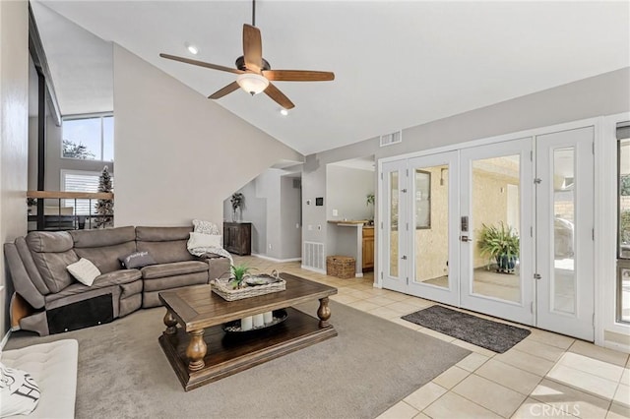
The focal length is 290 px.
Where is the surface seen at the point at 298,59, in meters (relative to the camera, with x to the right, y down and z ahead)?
(-0.21, -1.94, 3.77)

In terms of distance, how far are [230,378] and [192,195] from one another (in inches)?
153

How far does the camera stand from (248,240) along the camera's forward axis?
890cm

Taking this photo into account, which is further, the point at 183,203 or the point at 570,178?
the point at 183,203

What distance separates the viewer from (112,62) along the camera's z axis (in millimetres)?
4828

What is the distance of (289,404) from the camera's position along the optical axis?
77.2 inches

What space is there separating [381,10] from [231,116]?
12.3 feet

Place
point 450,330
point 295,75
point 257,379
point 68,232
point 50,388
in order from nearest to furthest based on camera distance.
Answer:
1. point 50,388
2. point 257,379
3. point 295,75
4. point 450,330
5. point 68,232

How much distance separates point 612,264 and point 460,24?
8.91 feet

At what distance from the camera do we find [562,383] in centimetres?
223

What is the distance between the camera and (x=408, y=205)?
4.61 meters

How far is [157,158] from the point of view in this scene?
5.02 m

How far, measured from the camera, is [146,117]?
492 cm

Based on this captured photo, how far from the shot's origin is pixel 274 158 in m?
6.27

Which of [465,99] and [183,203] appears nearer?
[465,99]

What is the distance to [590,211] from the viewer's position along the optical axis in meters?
2.92

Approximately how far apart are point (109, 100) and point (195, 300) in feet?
21.9

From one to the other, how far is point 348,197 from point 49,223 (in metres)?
5.92

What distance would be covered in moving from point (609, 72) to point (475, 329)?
2.90m

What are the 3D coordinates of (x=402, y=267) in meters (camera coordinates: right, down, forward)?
(1.40, 0.93, 4.69)

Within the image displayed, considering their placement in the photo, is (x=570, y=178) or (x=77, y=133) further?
(x=77, y=133)

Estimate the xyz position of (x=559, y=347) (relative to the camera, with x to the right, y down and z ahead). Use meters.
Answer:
(2.36, 1.33, 2.81)

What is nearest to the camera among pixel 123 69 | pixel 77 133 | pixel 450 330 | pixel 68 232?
pixel 450 330
